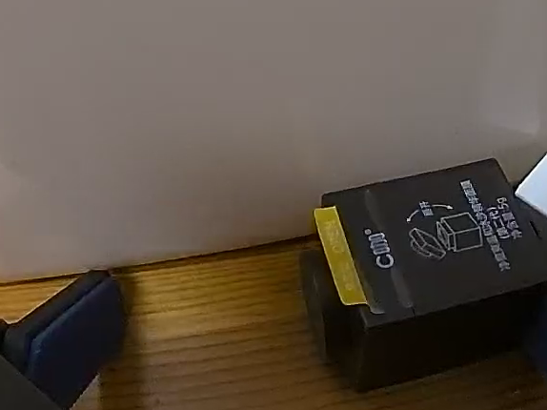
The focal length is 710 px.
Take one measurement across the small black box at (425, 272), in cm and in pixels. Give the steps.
True size ≈ 4.1 cm
Opposite edges: (401, 179), (450, 367)
Size in the image = √((450 − 401)² + (367 − 179)²) = 194 px
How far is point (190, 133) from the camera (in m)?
0.123
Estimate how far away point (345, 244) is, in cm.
13.6
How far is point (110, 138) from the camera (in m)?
0.119
